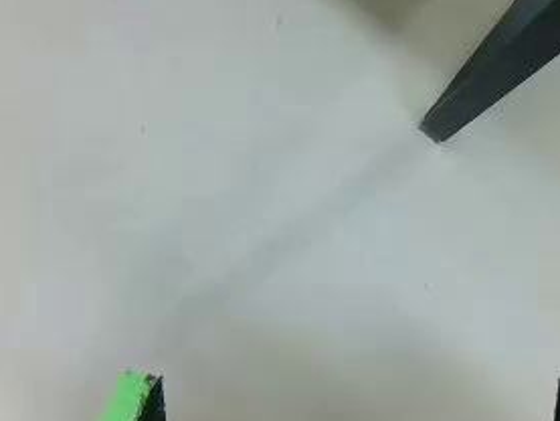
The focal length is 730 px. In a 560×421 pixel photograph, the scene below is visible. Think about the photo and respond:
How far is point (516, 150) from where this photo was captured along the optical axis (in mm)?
267

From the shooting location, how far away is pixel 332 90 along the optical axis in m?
0.264

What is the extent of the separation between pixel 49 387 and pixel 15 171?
0.257 feet

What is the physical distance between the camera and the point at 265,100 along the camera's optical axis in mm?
262

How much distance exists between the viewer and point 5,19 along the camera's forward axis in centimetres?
25.8

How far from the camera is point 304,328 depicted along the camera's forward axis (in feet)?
0.837

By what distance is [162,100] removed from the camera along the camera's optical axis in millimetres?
259

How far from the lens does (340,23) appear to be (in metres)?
0.267

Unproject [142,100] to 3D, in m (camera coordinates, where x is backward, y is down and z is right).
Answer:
(-0.259, -0.039, -0.050)

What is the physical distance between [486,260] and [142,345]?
0.128 meters

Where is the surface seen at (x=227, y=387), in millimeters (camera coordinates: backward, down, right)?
(-251, 62, -19)

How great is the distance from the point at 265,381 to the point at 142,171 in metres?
0.086

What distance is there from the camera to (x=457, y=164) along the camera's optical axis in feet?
0.870

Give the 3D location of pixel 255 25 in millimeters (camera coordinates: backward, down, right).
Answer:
(-265, -68, -9)

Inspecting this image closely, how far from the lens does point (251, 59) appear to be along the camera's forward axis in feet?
0.864

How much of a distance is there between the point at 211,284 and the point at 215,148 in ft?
0.158

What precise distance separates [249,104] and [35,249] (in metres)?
0.093

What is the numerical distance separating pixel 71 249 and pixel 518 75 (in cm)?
16.1
